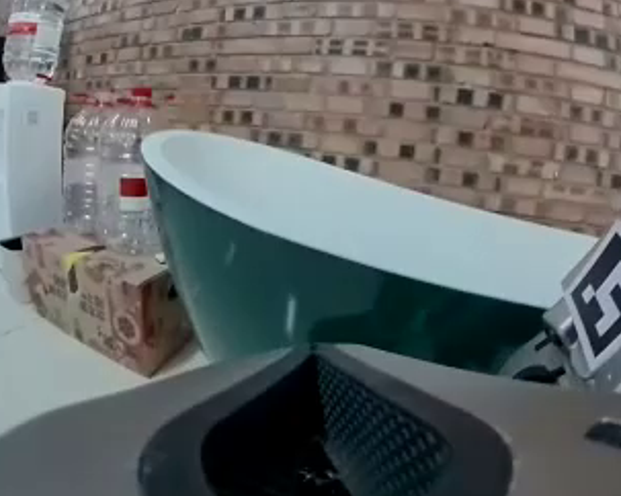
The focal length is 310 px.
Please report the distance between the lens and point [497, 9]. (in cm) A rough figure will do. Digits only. 66
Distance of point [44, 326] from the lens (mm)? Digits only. 905
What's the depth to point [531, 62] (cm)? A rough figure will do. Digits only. 69
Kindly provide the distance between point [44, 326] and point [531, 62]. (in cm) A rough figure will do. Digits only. 181
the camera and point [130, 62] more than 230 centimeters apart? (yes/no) no
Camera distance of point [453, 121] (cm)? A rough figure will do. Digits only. 81
